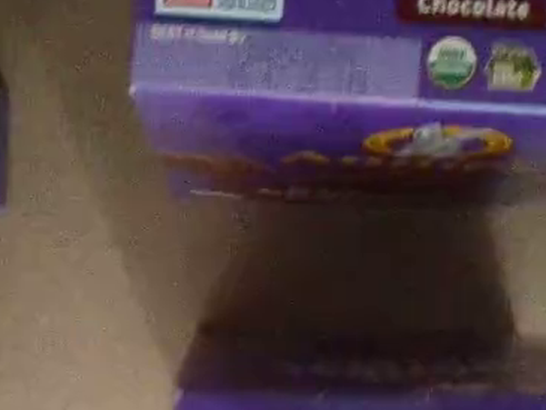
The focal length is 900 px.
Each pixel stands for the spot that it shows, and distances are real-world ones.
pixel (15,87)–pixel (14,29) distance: 24 millimetres
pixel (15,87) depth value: 376 millimetres
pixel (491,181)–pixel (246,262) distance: 134 millimetres
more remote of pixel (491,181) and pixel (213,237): pixel (213,237)
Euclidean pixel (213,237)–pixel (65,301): 66 millimetres
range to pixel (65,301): 371 millimetres
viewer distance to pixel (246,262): 377 millimetres
